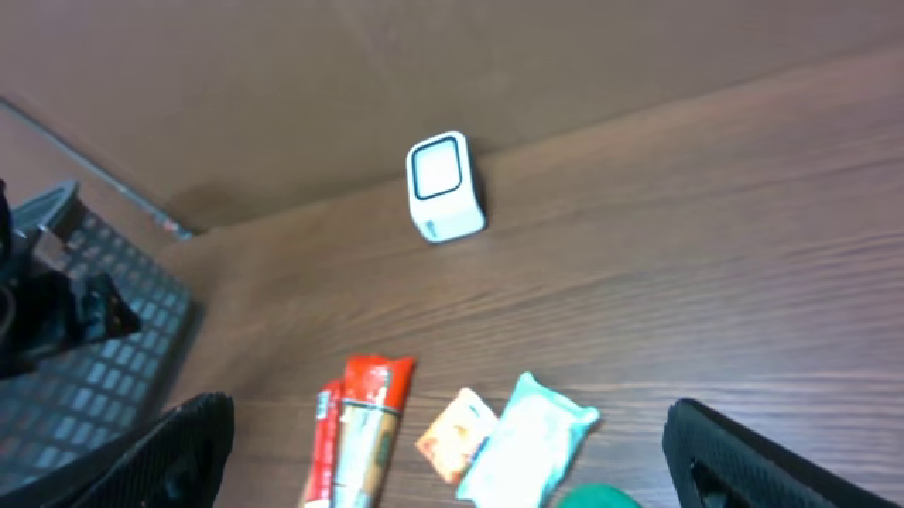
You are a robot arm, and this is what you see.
to point at the pale green packet at (519, 467) how must the gripper move in left right and up down
(Unit: mm) Digits only. Count right and down as positive.
Answer: [+60, +262]
How far ahead along the tool axis is the small orange packet at (449, 443) from the TCP (mm)? Digits only.
Answer: 245
the move, not forward, that aims the claw at the small orange packet at (449, 443) (mm)? Digits only. Positive means right and down.
Answer: [+0, +272]
